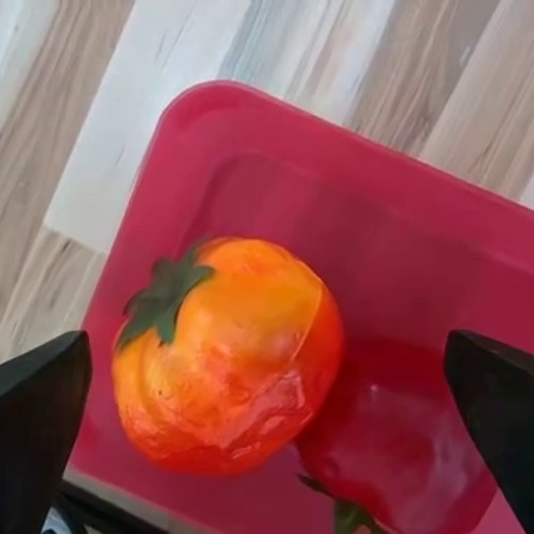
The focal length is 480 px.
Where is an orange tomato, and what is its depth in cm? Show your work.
Pixel: (221, 386)
Opposite edges: (190, 470), (264, 241)
Size in pixels = sqrt((264 - 190)^2 + (470 - 241)^2) = 241 px
Real size: about 7.0 cm
Depth = focal length * real size / size in pixels = 480 * 7.0 / 241 = 13.9 cm
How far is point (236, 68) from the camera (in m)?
0.197
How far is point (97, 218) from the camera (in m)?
0.210
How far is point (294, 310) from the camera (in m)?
0.130
